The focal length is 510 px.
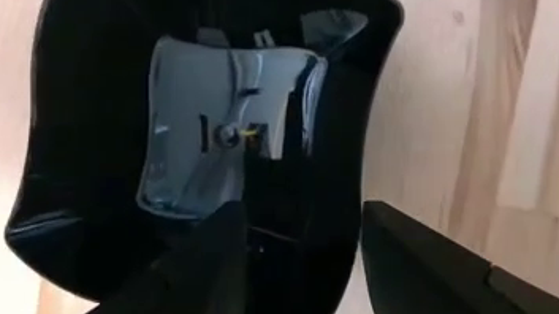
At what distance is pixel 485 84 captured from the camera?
0.136 meters

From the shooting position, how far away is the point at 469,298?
0.065 metres

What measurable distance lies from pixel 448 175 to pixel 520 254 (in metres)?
0.027

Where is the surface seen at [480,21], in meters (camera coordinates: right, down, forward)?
(0.053, -0.036, 0.135)

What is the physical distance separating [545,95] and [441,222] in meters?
0.042

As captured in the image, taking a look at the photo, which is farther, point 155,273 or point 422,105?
point 422,105

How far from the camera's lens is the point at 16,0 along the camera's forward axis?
16.8cm

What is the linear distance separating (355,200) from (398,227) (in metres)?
0.032

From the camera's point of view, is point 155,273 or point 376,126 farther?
point 376,126

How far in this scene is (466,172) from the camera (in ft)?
0.454

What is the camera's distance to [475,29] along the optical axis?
0.445ft

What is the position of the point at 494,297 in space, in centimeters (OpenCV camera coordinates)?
(2.7, 1.7, 6.6)

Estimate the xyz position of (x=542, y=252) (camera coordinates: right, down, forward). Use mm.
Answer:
(68, 25, 135)

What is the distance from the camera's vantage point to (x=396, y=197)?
0.468ft

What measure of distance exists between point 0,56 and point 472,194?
157 mm

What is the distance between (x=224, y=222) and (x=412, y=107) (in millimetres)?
71

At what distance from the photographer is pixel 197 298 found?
65 millimetres

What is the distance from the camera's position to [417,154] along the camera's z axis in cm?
14.1

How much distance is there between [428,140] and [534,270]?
43mm

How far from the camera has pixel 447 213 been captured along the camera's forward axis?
0.140 metres
